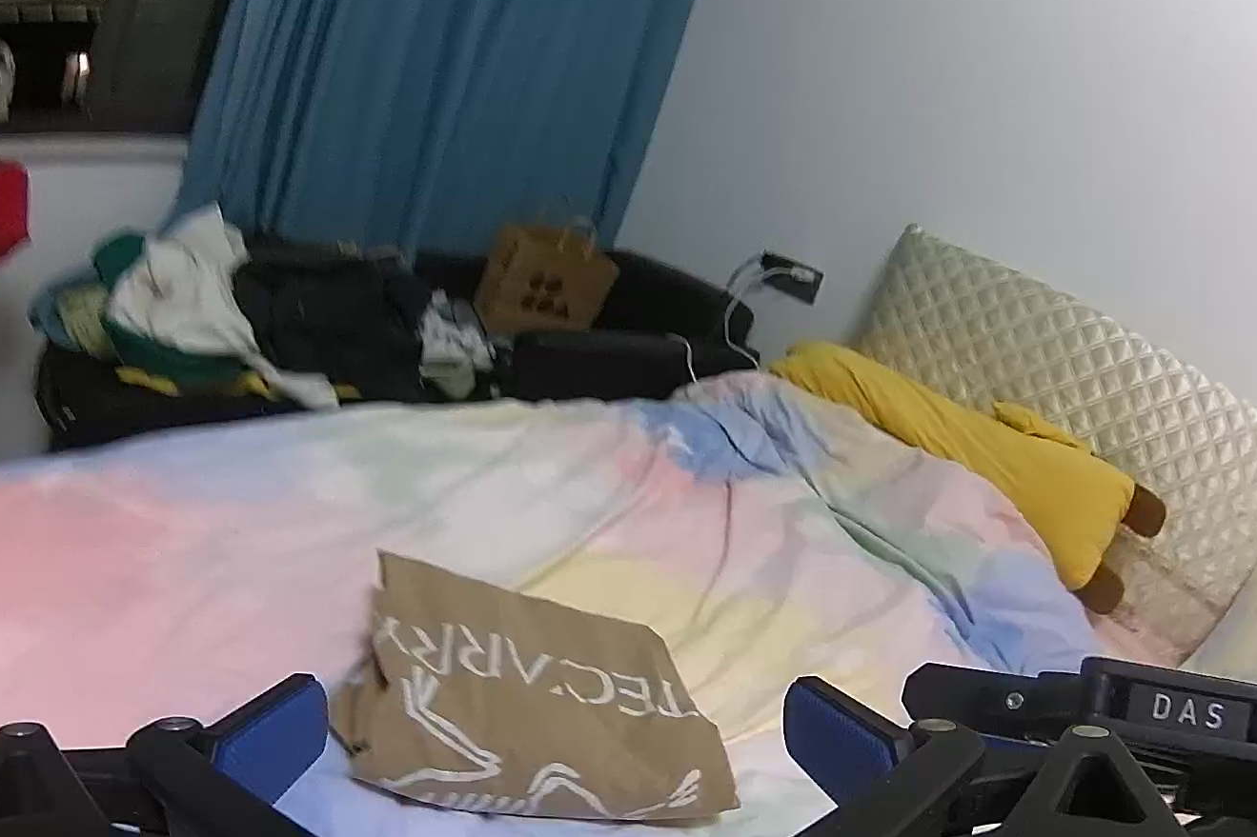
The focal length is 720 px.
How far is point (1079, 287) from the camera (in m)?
1.132
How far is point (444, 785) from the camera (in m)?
0.427
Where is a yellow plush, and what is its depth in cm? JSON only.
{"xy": [962, 440], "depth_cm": 117.8}
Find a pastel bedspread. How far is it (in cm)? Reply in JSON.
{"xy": [75, 573], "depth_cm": 48.7}
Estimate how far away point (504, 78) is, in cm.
166.7
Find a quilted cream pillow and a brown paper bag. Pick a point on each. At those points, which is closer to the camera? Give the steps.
Quilted cream pillow: pixel (1076, 383), depth ≈ 117.1 cm
Brown paper bag: pixel (542, 288), depth ≈ 181.2 cm
Depths: 117.1 < 181.2
Closer to the camera: quilted cream pillow
